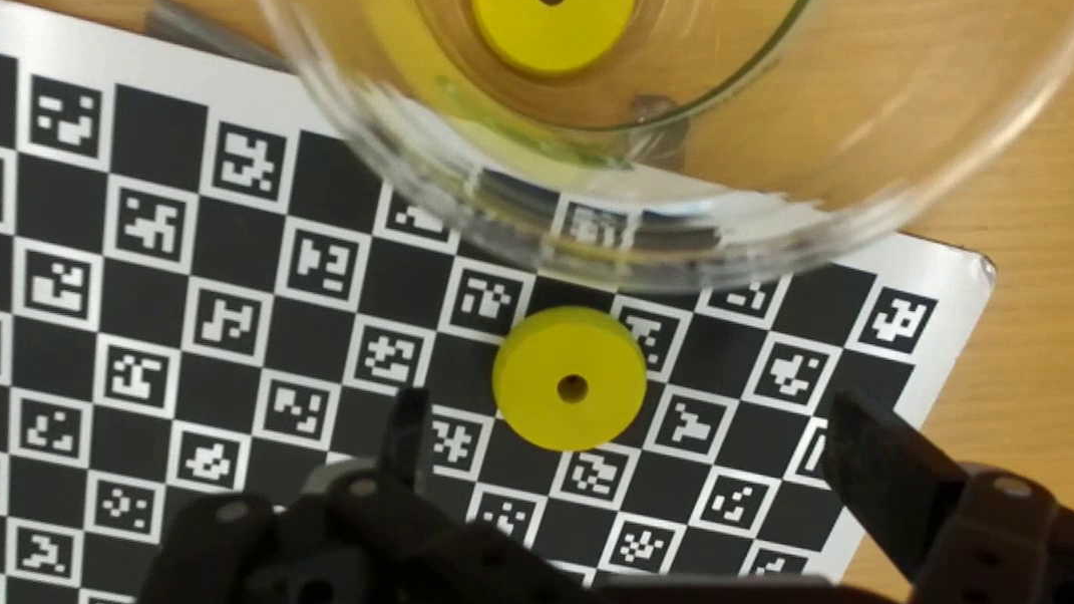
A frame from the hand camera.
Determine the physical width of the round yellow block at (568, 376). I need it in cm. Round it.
The round yellow block at (568, 376) is roughly 4cm across.
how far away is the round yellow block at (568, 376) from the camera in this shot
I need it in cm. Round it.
The z-distance from the camera to the round yellow block at (568, 376) is 18cm.
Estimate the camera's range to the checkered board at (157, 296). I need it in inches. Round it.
The z-distance from the camera to the checkered board at (157, 296) is 7in.
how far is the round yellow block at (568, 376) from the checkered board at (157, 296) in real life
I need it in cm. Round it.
Measured in 3D, the distance from the checkered board at (157, 296) to the round yellow block at (568, 376) is 10cm.
